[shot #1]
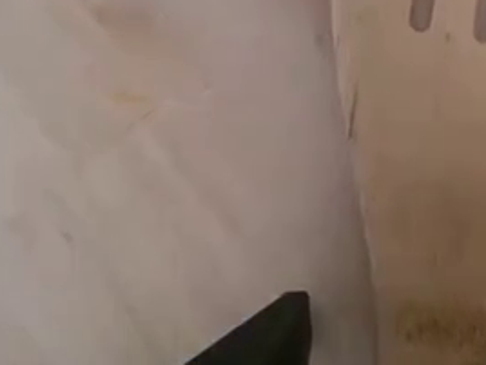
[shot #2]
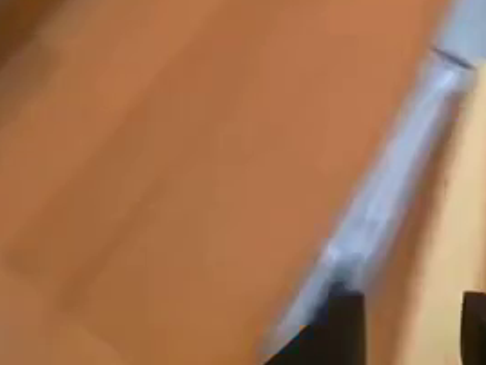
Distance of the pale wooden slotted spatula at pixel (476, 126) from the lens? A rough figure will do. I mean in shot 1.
It's about 9 centimetres away.

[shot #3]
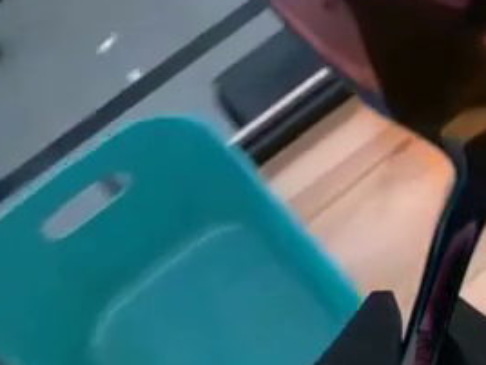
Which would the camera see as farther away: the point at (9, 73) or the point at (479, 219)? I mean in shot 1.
The farther one is the point at (9, 73).

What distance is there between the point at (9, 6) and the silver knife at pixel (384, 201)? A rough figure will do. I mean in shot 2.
Roughly 12 centimetres.

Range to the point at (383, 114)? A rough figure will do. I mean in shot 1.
Maybe 9 centimetres.

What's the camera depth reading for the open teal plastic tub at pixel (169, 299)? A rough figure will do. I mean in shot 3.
Roughly 45 centimetres from the viewpoint.

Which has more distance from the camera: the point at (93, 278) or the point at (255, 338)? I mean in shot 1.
It's the point at (93, 278).

